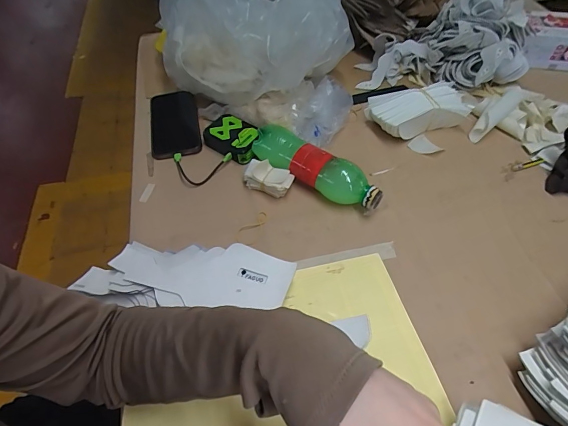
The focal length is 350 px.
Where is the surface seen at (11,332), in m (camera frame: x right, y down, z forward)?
(-0.193, 0.084, 0.248)

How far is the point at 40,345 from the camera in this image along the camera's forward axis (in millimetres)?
265

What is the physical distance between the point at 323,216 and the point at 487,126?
1.036 ft

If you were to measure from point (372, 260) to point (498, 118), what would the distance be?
0.339 m

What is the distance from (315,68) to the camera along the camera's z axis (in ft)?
1.847

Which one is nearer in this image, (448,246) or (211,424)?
(211,424)

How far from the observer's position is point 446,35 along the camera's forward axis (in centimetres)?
62.6

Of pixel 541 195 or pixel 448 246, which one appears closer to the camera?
pixel 448 246

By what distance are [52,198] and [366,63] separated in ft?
4.258

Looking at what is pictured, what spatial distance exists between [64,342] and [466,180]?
532mm

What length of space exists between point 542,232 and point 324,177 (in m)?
0.297

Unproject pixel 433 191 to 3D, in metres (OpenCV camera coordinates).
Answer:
(0.217, -0.031, 0.512)

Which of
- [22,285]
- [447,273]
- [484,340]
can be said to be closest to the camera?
[22,285]

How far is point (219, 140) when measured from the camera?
56.0 cm

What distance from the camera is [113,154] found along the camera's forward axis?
1554mm

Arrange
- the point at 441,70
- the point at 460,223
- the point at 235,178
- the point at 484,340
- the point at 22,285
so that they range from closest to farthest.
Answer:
the point at 22,285 → the point at 484,340 → the point at 460,223 → the point at 235,178 → the point at 441,70

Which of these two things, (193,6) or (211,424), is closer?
(211,424)

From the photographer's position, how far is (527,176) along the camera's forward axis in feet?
1.726

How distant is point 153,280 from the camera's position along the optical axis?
0.404m

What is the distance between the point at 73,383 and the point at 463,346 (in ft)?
1.247

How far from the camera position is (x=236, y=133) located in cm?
55.5

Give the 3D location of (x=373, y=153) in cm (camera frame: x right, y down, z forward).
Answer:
(14.3, -9.6, 56.1)

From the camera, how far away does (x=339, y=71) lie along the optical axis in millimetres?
672
